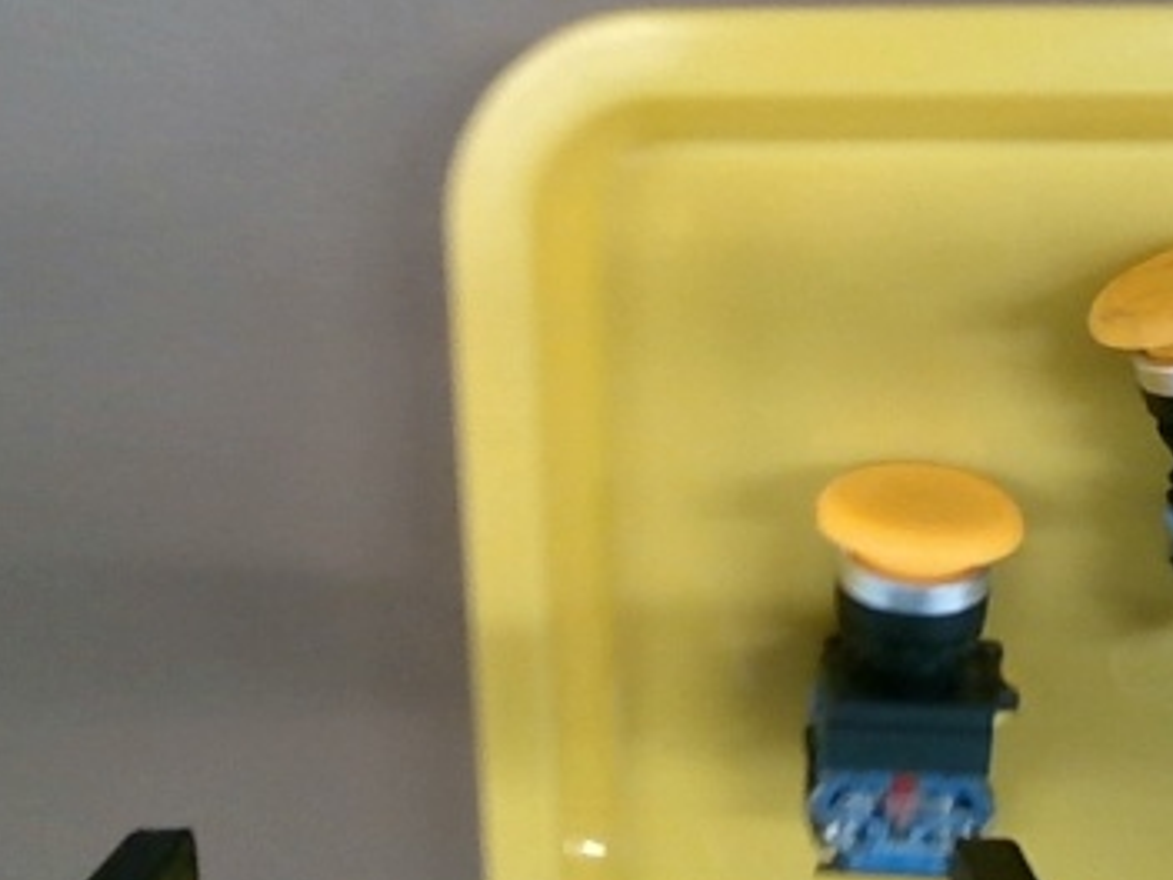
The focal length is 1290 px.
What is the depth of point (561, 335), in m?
0.248
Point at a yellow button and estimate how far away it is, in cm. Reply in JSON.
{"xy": [914, 521], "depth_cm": 24.2}
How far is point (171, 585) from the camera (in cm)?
28.5
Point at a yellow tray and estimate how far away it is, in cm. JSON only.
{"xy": [774, 248], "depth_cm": 25.7}
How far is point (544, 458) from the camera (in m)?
0.247
